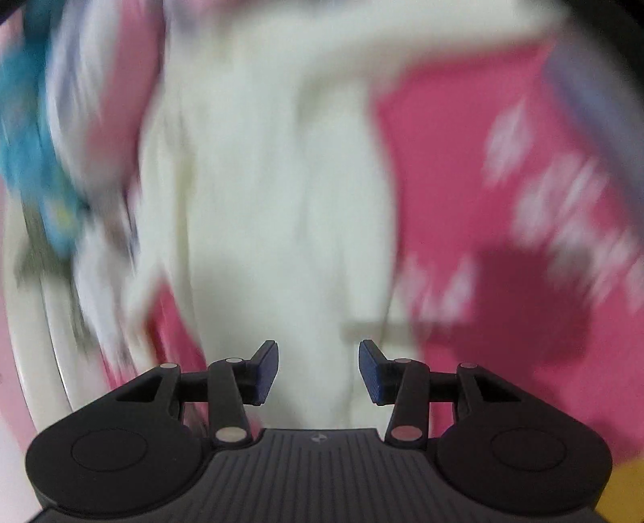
Any idea how far the spot at (532, 173) is from the spot at (499, 298)? Use a full sentence. Answer: A string stretched from the spot at (532, 173) to the spot at (499, 298) would measure 9.9 centimeters.
Distance from camera: which is greater, the spot at (172, 224) or the spot at (545, 331)? Use a full sentence. Answer: In this photo, of the spot at (172, 224) and the spot at (545, 331), the more distant one is the spot at (172, 224).
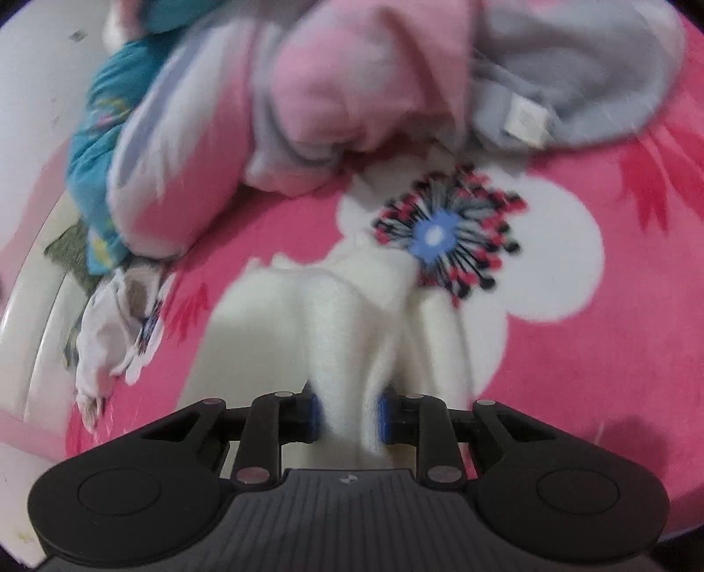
Any idea how far the bed at (616, 352) is from the spot at (371, 214)? Use a full sentence. Answer: A string stretched from the bed at (616, 352) to the spot at (371, 214) would measure 21.9 centimeters.
Distance from camera: which is greater, the bed at (616, 352) or the spot at (439, 413)? Use a full sentence. Answer: In this photo, of the bed at (616, 352) and the spot at (439, 413), the more distant one is the bed at (616, 352).
